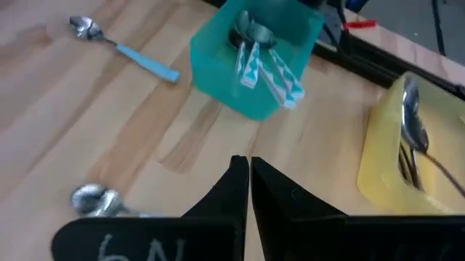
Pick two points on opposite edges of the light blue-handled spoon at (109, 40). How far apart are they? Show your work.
Actual size ~ 15.5 cm
Edge pixels: (69, 20), (179, 75)
Size in pixels = sqrt((179 - 69)**2 + (75 - 20)**2) = 123 px
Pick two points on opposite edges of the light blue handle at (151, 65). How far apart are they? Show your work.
Actual size ~ 8.8 cm
Edge pixels: (116, 49), (178, 78)
Size in pixels = sqrt((178 - 116)**2 + (78 - 49)**2) = 68 px
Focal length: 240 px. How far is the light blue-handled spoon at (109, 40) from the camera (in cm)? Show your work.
Depth = focal length * actual size / size in pixels = 240 * 15.5 / 123 = 30.2 cm
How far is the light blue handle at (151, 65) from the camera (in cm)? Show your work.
Depth = focal length * actual size / size in pixels = 240 * 8.8 / 68 = 31.1 cm
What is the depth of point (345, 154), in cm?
31.3
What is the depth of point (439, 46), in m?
2.237
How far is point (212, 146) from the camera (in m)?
0.272
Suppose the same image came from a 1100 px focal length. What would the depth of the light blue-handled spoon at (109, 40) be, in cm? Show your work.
Depth = focal length * actual size / size in pixels = 1100 * 15.5 / 123 = 138.6 cm
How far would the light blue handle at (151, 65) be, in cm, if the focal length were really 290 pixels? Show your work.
Depth = focal length * actual size / size in pixels = 290 * 8.8 / 68 = 37.5 cm
